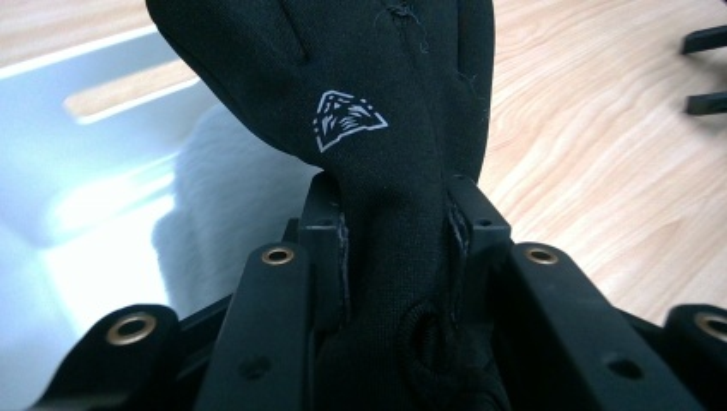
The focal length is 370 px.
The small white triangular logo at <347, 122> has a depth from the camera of 3.7 inches.
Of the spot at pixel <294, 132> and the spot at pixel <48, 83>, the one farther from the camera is the spot at pixel <48, 83>.
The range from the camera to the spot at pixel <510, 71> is 14.0 inches.
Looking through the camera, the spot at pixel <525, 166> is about 12.4 inches away.
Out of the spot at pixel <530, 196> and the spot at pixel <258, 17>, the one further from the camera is the spot at pixel <530, 196>.
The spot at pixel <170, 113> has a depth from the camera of 9.2 inches.
